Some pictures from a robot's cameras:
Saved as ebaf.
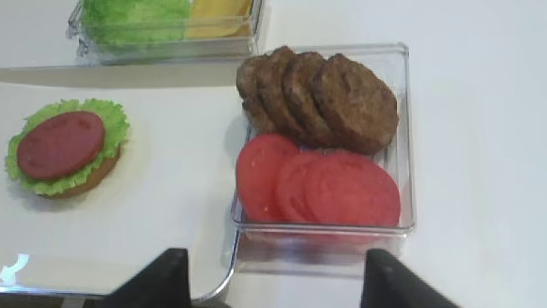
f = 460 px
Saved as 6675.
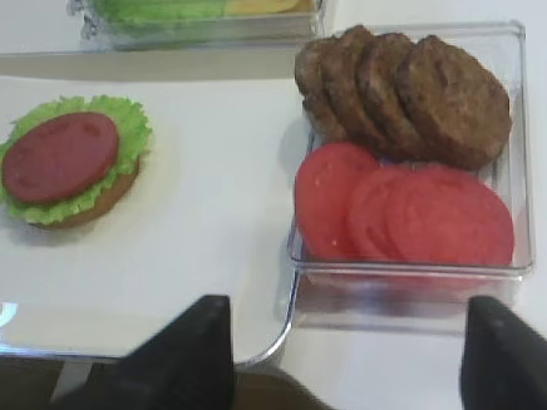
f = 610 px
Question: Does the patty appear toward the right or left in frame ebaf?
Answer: Right

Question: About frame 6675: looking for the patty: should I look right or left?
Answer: Right

